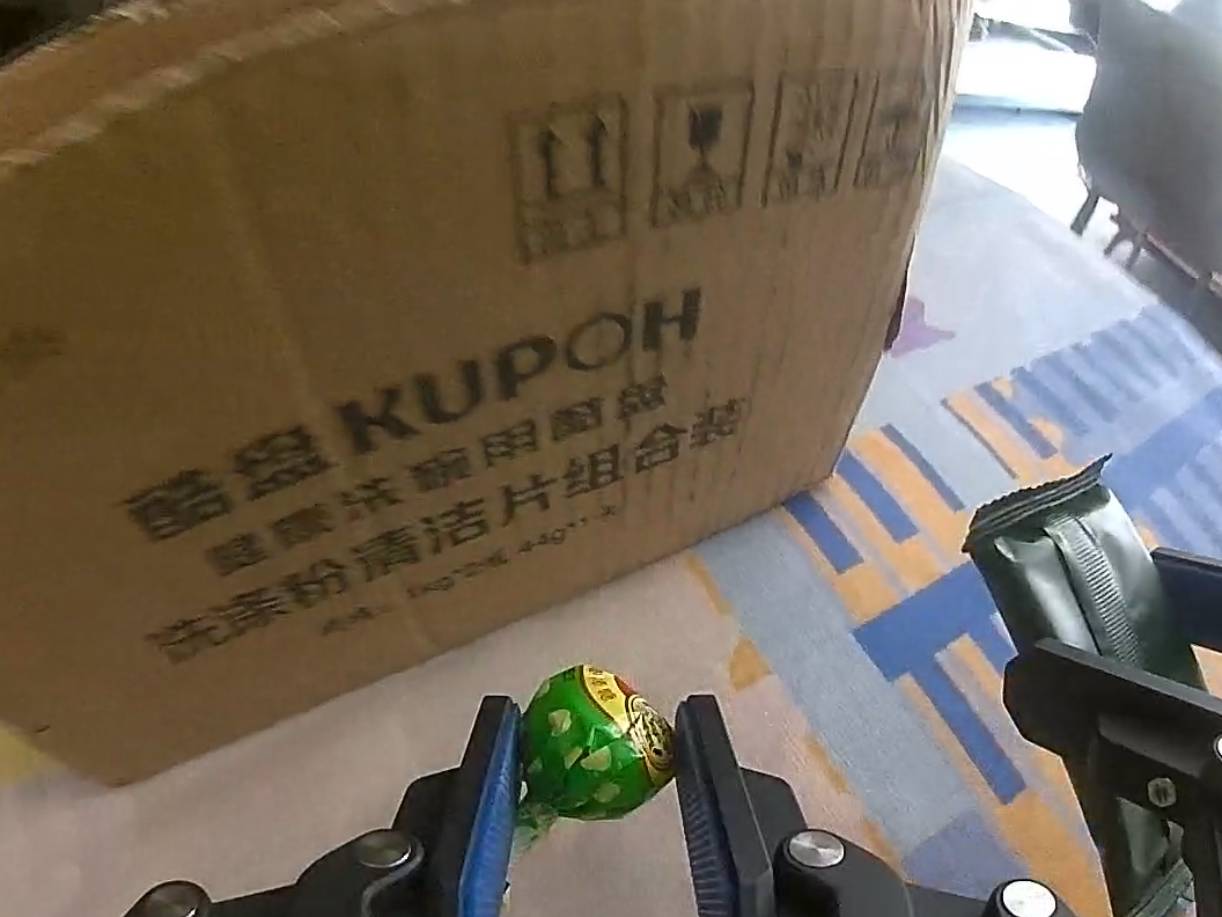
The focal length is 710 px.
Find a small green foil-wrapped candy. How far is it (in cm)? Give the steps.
Location: (595, 743)
Edges: (563, 670), (606, 818)
Apparent span = sqrt((606 - 563)^2 + (818 - 670)^2) = 154 px
Real span ≈ 2.7 cm
Depth = focal length * real span / apparent span = 710 * 2.7 / 154 = 12.4 cm
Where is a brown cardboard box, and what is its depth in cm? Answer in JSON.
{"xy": [383, 290], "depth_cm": 9.0}
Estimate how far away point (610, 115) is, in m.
0.084
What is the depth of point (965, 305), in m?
0.264
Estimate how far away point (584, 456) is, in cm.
14.1
